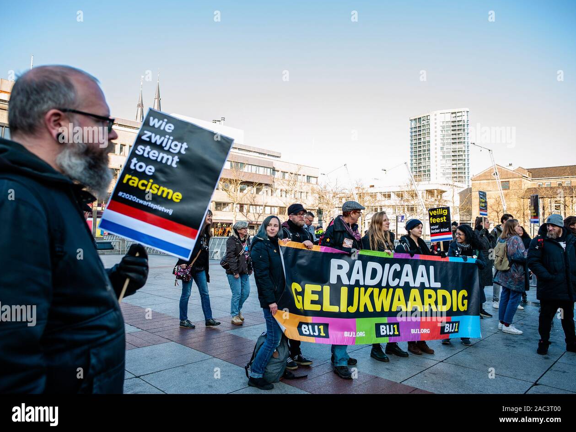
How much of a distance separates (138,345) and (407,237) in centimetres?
452

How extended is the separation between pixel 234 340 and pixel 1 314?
5.27 m

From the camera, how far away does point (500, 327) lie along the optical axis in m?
7.25

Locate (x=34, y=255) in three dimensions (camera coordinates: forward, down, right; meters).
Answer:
(1.20, 0.13, -0.81)

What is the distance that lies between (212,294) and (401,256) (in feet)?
21.2

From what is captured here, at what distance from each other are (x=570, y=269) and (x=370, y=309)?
353cm

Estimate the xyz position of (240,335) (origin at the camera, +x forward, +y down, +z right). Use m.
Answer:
(6.44, 2.05, -0.81)

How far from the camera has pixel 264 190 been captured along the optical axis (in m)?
66.4

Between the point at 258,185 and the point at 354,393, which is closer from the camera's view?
the point at 354,393

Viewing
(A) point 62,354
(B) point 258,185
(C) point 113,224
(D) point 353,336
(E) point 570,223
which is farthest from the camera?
(B) point 258,185

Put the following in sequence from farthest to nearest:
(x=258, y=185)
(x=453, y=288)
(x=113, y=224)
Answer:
(x=258, y=185)
(x=453, y=288)
(x=113, y=224)

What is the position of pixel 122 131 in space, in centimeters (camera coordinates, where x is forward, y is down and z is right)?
(5033, -1141, -2228)

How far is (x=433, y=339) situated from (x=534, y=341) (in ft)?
7.48

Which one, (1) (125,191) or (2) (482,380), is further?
(2) (482,380)

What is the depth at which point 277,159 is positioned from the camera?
7245 cm

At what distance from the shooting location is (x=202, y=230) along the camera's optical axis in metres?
7.25

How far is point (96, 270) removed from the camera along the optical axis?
1.42m

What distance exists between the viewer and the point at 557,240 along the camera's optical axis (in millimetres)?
6300

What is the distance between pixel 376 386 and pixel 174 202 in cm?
347

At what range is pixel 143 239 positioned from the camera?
6.51 ft

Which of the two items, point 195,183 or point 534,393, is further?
point 534,393

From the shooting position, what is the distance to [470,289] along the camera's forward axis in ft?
20.2

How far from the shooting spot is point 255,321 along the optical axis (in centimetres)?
747
